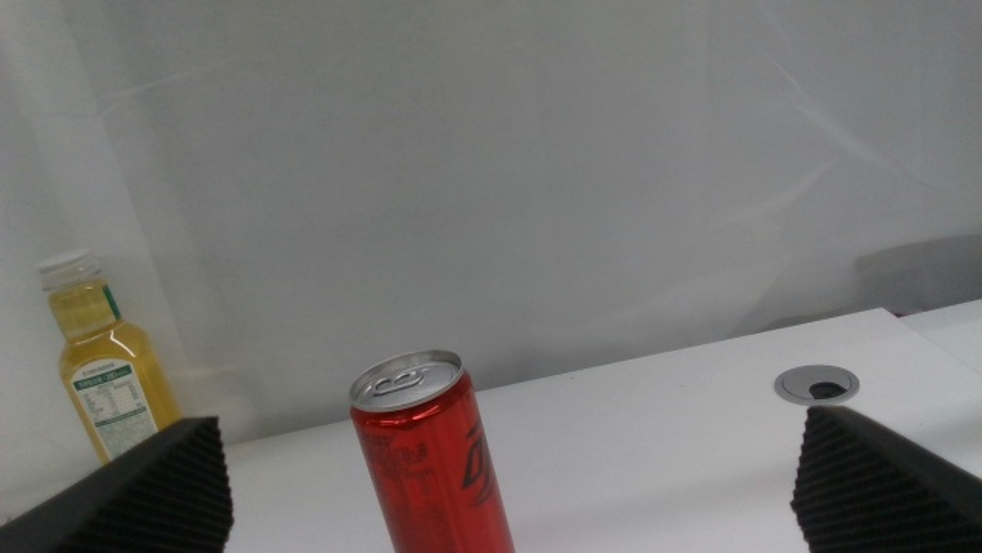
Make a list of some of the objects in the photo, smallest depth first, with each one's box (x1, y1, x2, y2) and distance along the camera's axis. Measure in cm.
- red soda can: [350, 350, 514, 553]; 29.2 cm
- yellow juice bottle: [38, 250, 181, 462]; 53.8 cm

